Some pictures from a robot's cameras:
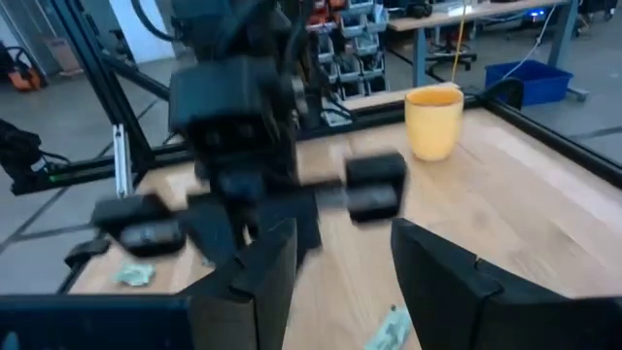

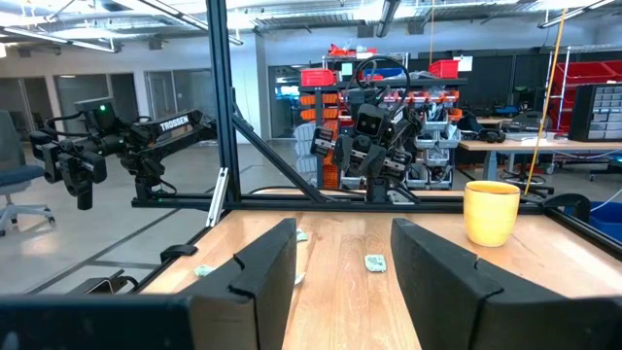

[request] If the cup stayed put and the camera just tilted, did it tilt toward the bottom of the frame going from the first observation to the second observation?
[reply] no
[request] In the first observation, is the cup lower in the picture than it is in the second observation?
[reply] no
